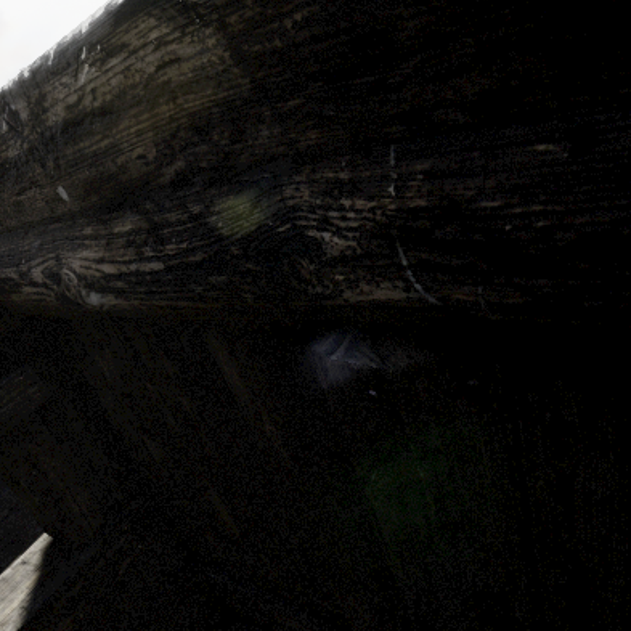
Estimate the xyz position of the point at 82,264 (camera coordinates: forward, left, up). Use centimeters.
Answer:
(149, 70, 15)

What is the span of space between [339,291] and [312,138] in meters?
0.30

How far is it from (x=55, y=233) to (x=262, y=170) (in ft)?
3.10

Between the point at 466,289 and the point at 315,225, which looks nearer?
the point at 466,289

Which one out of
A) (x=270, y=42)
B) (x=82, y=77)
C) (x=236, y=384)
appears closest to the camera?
(x=270, y=42)

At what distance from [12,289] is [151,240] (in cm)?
108

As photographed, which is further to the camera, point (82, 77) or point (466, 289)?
point (82, 77)

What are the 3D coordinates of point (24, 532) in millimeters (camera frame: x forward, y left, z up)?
(4864, 2759, -2046)

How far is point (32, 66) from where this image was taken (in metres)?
1.15

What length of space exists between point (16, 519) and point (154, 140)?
4.94m

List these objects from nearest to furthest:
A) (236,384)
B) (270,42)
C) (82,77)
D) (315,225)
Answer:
(270,42) < (315,225) < (82,77) < (236,384)

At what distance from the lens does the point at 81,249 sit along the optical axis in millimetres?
1490

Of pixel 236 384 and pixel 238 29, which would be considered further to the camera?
pixel 236 384

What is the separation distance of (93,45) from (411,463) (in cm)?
121

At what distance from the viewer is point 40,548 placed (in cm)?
306

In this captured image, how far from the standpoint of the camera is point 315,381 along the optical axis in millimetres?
1550

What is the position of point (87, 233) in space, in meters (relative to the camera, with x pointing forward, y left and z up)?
(1.46, 0.67, 0.24)

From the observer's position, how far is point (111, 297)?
151cm

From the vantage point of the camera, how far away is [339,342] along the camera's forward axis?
1284mm

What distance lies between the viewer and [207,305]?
1.30 metres

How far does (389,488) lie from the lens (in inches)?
57.5

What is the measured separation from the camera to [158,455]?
2.72 metres

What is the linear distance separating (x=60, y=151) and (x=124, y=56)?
44 centimetres
